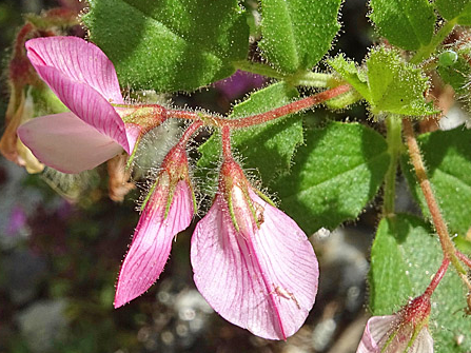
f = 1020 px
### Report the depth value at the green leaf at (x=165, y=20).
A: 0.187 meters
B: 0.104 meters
B

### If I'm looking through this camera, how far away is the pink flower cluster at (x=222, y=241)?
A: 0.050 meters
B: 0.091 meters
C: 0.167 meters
B

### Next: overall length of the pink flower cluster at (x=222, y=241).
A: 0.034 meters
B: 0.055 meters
A

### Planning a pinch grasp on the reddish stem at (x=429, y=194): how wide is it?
0.001 meters

